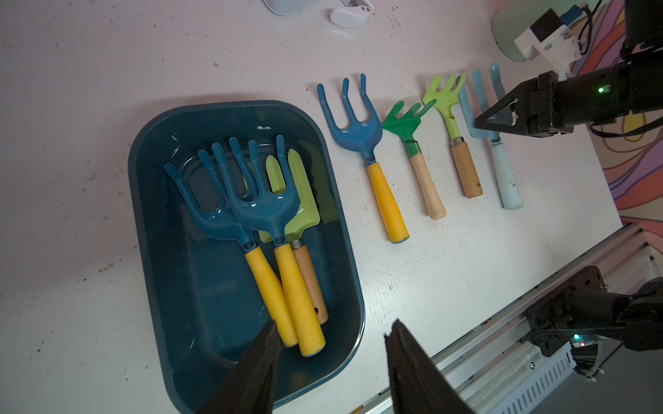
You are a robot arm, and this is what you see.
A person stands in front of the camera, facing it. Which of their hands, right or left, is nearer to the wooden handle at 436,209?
left
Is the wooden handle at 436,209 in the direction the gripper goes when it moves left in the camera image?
no
